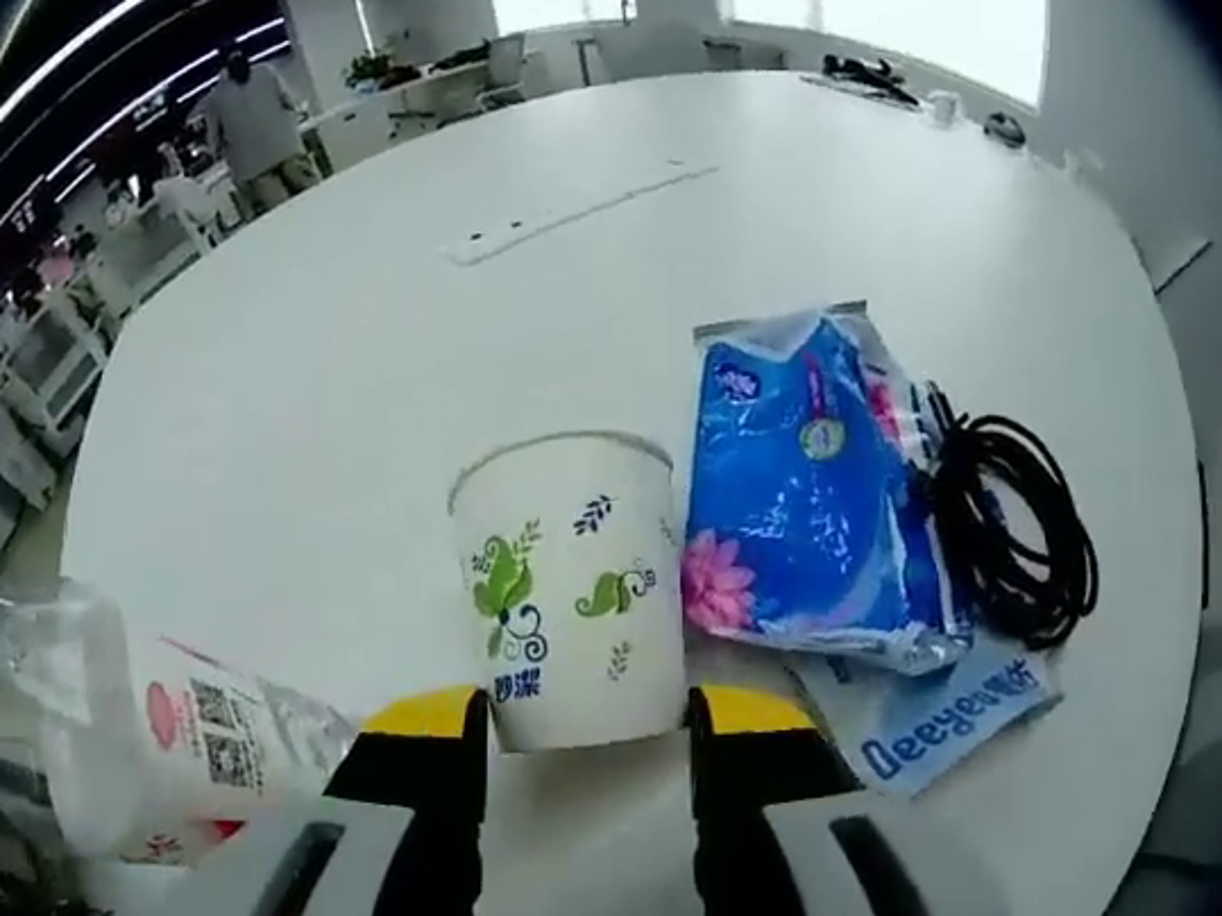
Q: If the blue packet located at (x=812, y=552) shifted slightly left in the frame, would the horizontal distance between the blue packet located at (x=812, y=552) and the paper cup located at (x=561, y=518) shrink?
(A) yes
(B) no
A: A
Q: Sorting by position in the frame with the highest in the image listed first, which of the paper cup or the blue-and-white packet located at (x=898, y=728) comes first?
(A) the paper cup
(B) the blue-and-white packet
A: A
Q: Suppose the blue packet located at (x=812, y=552) and the paper cup swapped spots. In the image, which side of the paper cup would the blue packet located at (x=812, y=552) then be on: right or left?
(A) left
(B) right
A: A
Q: If pixels are streamed from the bottom row upward, does the paper cup arrive before the blue-and-white packet located at (x=898, y=728)?
(A) yes
(B) no
A: B
